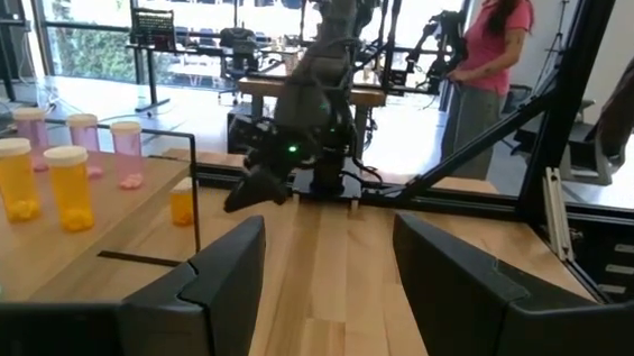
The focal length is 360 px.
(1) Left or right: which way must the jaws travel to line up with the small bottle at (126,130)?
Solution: left
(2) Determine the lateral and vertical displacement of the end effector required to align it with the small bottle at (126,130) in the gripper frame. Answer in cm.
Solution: 16.3cm to the left, then 2.5cm down
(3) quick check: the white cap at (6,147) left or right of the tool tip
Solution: left
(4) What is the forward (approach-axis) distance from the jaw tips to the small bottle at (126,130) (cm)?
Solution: 22.0cm
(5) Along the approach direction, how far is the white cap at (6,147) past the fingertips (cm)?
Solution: 15.2cm
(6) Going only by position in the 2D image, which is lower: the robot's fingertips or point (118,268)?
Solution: point (118,268)
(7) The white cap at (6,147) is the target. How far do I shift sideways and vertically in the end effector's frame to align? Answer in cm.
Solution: 22.0cm to the left, then 2.0cm down
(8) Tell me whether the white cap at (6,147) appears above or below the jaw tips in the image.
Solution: above
